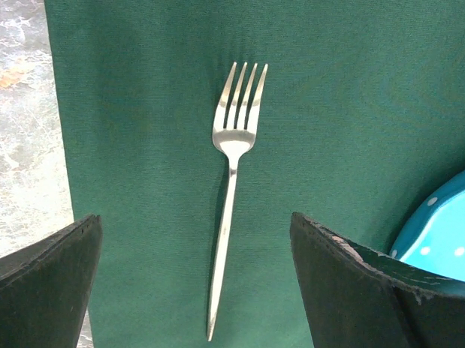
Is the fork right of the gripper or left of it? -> right
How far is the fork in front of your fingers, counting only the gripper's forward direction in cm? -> 6.7
